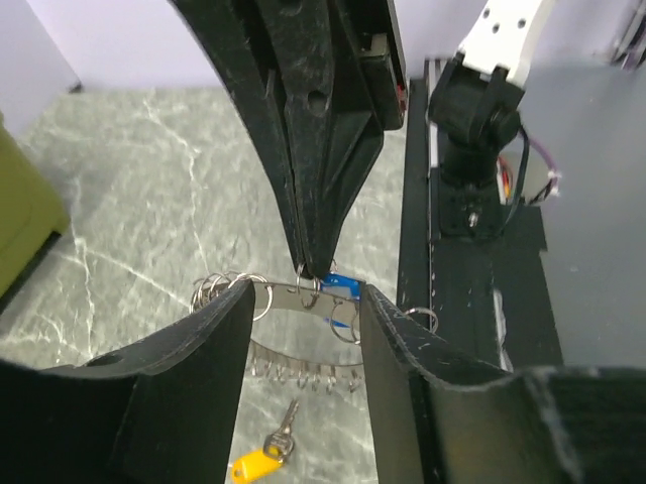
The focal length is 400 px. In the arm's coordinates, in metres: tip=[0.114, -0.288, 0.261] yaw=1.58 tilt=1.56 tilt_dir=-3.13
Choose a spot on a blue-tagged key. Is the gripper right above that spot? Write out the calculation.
Blue-tagged key: at (337, 284)
Where the gripper would land: (357, 443)
Offset right in the picture ~ 0.009 m, after correcting for the viewing angle (in raw pixels, the point is left of the landing spot)
Offset up in the picture ~ 0.021 m
Picture right, in the arm's axes = (cos(yaw), sin(yaw)) = (cos(1.58), sin(1.58)) = (-0.009, 1.000)
Picture up, in the arm's axes = (-sin(yaw), cos(yaw)) = (-1.000, -0.009)
Move = offset right * picture right + offset up * picture up = 0.009 * (-0.009, 1.000) + 0.021 * (-1.000, -0.009) = (-0.021, 0.009) m
Target = tip + move = (0.114, -0.288) + (-0.021, 0.009) = (0.093, -0.279) m
Length of the move = sqrt((-0.021)**2 + 0.009**2) = 0.023 m
Lined up (within 0.02 m)? 0.023 >= 0.02, so no
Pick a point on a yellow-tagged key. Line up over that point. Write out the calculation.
Yellow-tagged key: at (254, 466)
Where the gripper would land: (357, 443)
Offset right in the picture ~ -0.087 m
Offset up in the picture ~ -0.017 m
Picture right, in the arm's axes = (cos(yaw), sin(yaw)) = (cos(1.58), sin(1.58)) = (-0.009, 1.000)
Picture up, in the arm's axes = (-sin(yaw), cos(yaw)) = (-1.000, -0.009)
Move = offset right * picture right + offset up * picture up = -0.087 * (-0.009, 1.000) + (-0.017) * (-1.000, -0.009) = (0.018, -0.087) m
Target = tip + move = (0.114, -0.288) + (0.018, -0.087) = (0.132, -0.375) m
Length of the move = sqrt(0.018**2 + (-0.087)**2) = 0.089 m
Lined up to begin with (within 0.02 m)? 0.089 >= 0.02, so no
